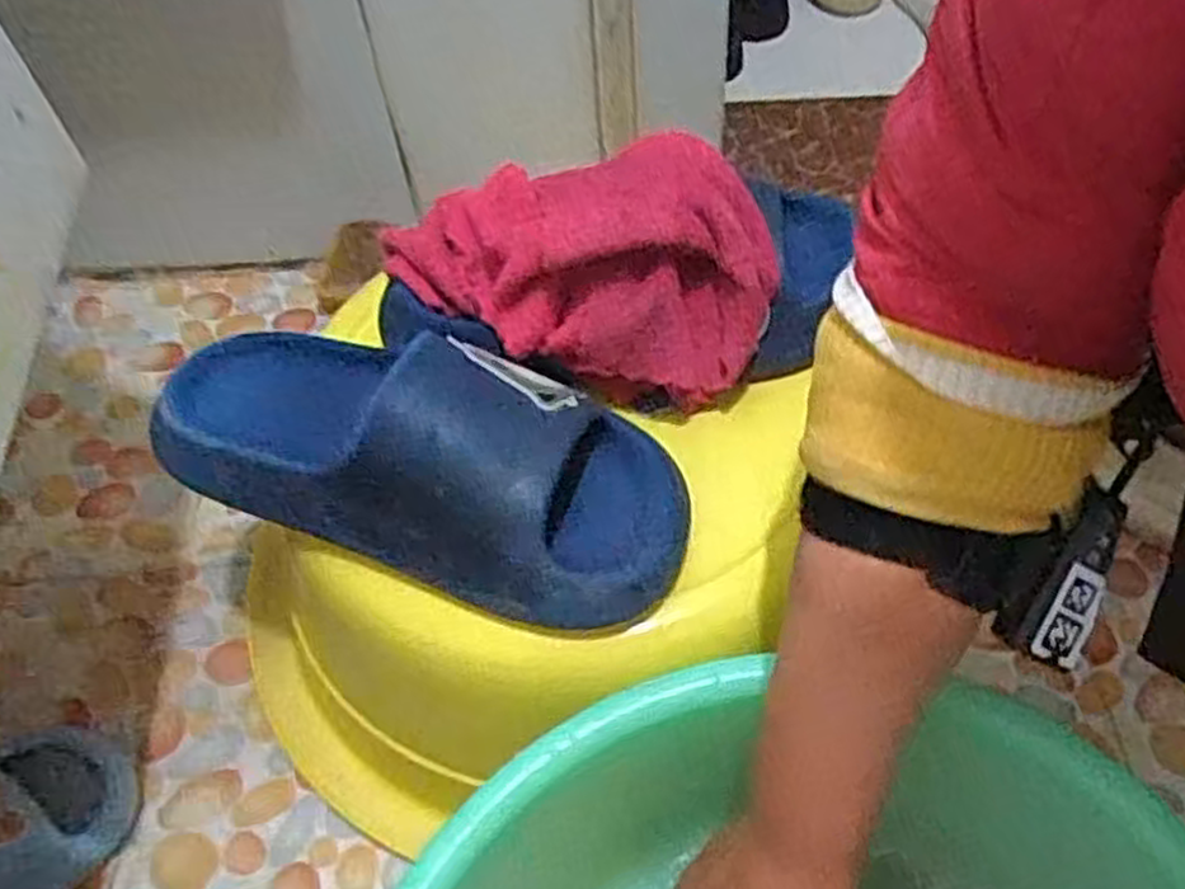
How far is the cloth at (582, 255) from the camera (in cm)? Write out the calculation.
Opposite edges: (386, 270), (781, 270)
Actual span parallel to the image plane ≈ 20.8 cm
Span in the image = 781 − 386 = 395 px
Focal length ≈ 960 px
Depth = focal length × actual span ÷ span in the image = 960 × 20.8 ÷ 395 = 50.6 cm
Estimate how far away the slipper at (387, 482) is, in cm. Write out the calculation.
Opposite edges: (185, 361), (682, 566)
Actual span parallel to the image plane ≈ 25.7 cm
Span in the image = √((682 − 185)² + (566 − 361)²) = 538 px
Depth = focal length × actual span ÷ span in the image = 960 × 25.7 ÷ 538 = 45.9 cm
